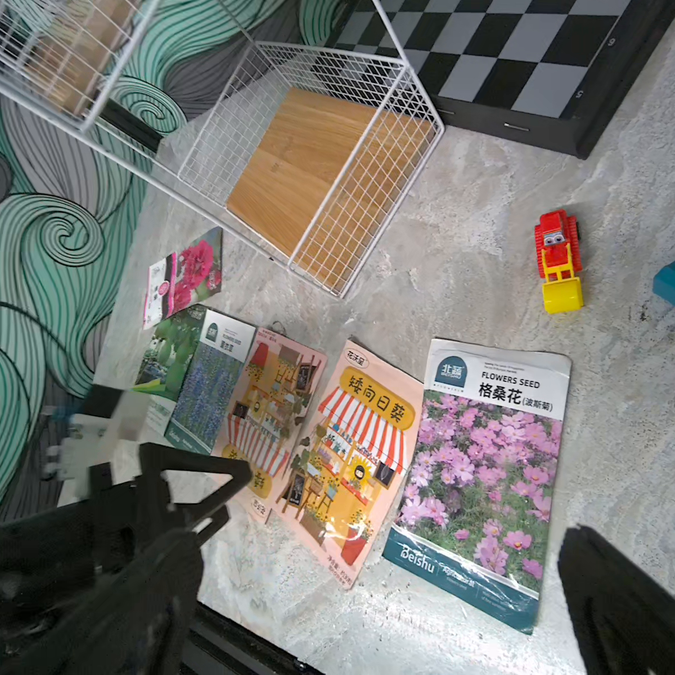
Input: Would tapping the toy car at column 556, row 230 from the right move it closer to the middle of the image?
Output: yes
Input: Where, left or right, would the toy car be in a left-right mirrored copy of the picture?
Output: left
